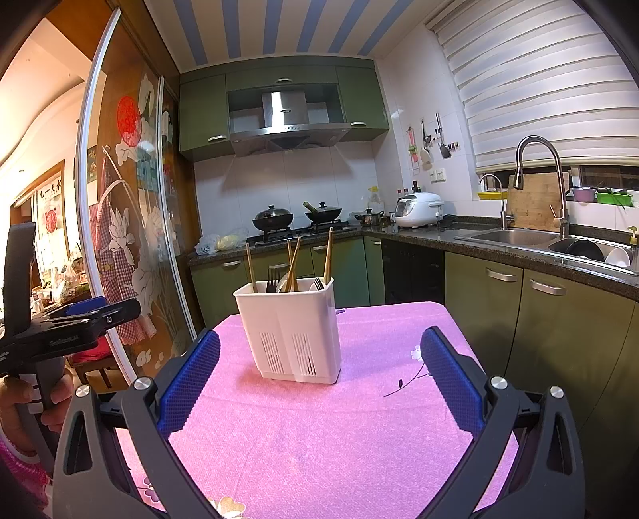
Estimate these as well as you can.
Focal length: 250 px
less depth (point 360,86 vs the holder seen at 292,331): the holder seen at 292,331
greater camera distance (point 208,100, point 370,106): point 370,106
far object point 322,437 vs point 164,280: point 164,280
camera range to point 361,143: 7.3 ft
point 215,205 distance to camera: 6.7 ft
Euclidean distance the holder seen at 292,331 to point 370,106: 6.9 ft
